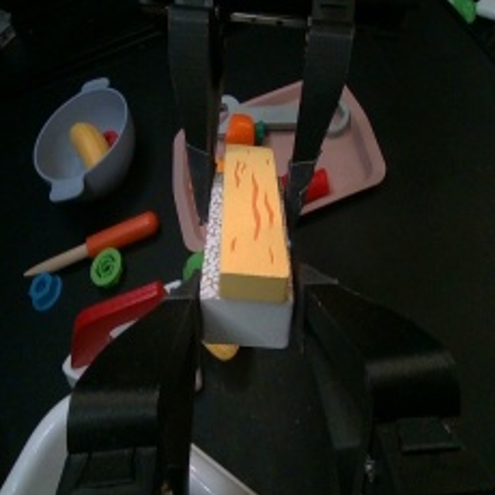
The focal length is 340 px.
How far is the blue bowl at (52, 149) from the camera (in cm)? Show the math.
Physical span ≈ 12.9 cm
Opposite edges: (53, 114), (120, 181)
Span in the image = √((120 - 53)² + (181 - 114)²) = 95 px
Depth = focal length × physical span / span in the image = 340 × 12.9 / 95 = 46.2 cm
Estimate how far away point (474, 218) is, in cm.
32.9
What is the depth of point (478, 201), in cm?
33.6
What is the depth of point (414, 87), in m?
0.422
